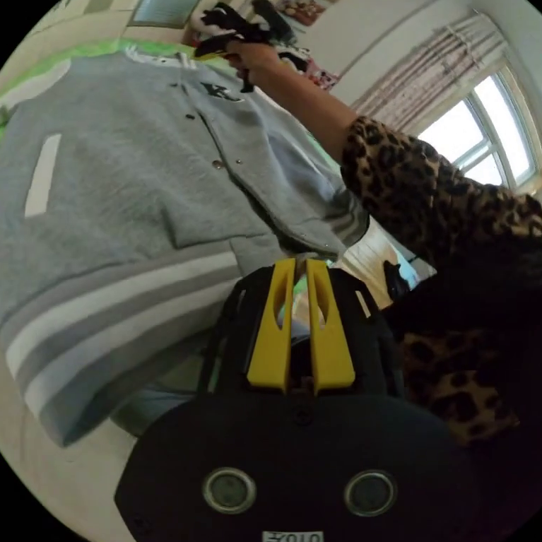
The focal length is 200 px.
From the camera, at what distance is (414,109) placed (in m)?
1.242

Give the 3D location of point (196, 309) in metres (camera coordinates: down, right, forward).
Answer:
(0.030, -0.060, 0.152)

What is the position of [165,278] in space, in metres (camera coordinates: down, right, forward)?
(0.006, -0.082, 0.144)

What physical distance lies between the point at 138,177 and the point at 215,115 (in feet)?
0.774

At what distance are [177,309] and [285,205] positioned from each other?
0.597ft

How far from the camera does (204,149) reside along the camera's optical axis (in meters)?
0.243

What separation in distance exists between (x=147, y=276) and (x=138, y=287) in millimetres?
11

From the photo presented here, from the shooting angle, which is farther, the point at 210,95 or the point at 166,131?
the point at 210,95

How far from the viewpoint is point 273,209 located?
22.6 cm

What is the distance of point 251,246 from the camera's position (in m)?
0.196

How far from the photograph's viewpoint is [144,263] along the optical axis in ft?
0.452

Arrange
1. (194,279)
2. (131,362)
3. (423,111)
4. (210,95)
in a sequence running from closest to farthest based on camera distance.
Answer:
(131,362), (194,279), (210,95), (423,111)

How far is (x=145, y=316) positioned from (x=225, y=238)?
3.75 inches

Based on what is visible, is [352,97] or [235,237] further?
[352,97]

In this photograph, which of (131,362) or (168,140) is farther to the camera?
(168,140)

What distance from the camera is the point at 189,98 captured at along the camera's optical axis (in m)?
0.278

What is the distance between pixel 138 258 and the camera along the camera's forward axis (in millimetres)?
137

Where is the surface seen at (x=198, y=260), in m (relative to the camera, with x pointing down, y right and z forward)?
(-0.009, -0.061, 0.163)

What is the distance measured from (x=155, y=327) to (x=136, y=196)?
0.109 meters

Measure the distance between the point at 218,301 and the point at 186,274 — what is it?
34 mm

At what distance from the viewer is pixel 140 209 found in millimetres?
143

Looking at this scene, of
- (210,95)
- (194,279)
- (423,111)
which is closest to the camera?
(194,279)

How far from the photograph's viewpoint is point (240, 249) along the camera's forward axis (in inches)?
7.35
